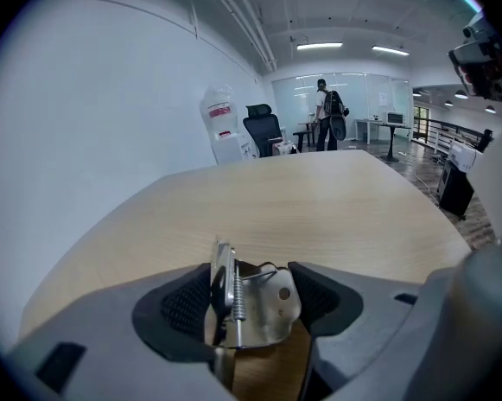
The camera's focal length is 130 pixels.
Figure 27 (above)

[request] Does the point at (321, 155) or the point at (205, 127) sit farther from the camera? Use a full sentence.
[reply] In terms of distance to the camera, between the point at (321, 155) and the point at (205, 127) the larger belongs to the point at (205, 127).
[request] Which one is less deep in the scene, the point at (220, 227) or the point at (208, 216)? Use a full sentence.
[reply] Comparing the point at (220, 227) with the point at (208, 216), the nearer to the camera is the point at (220, 227).
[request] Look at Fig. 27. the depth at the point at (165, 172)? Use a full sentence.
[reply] The depth of the point at (165, 172) is 75.0 centimetres.
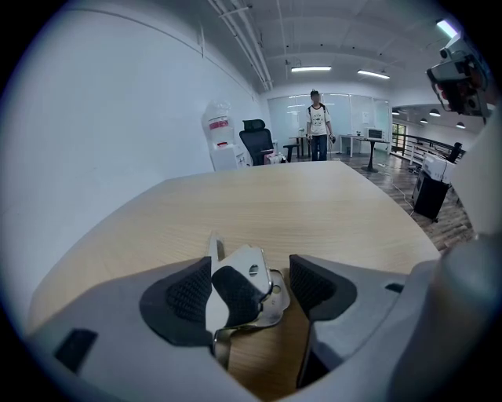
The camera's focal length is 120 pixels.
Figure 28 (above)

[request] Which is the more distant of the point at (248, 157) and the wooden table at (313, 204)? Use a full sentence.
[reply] In this photo, of the point at (248, 157) and the wooden table at (313, 204), the more distant one is the point at (248, 157).
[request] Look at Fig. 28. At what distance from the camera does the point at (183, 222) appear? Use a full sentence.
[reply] The depth of the point at (183, 222) is 22.1 centimetres.
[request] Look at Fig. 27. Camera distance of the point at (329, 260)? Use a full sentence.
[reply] Along the camera's viewing axis, the point at (329, 260) is 11.4 centimetres out.
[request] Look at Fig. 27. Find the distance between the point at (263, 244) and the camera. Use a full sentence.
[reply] The estimated depth of the point at (263, 244) from the camera is 15.2 centimetres.
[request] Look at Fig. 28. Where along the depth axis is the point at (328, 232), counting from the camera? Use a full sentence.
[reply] From the look of it, the point at (328, 232) is 14.3 centimetres from the camera.
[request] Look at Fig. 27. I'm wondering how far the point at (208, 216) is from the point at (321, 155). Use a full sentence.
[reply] A straight line from the point at (321, 155) to the point at (208, 216) would be 40.6 centimetres long.
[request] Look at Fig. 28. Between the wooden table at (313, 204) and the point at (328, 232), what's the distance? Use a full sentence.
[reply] The real-world distance between the wooden table at (313, 204) and the point at (328, 232) is approximately 7.1 centimetres.
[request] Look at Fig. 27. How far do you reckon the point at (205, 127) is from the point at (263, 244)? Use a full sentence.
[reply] The actual distance between the point at (205, 127) and the point at (263, 244) is close to 130.1 centimetres.
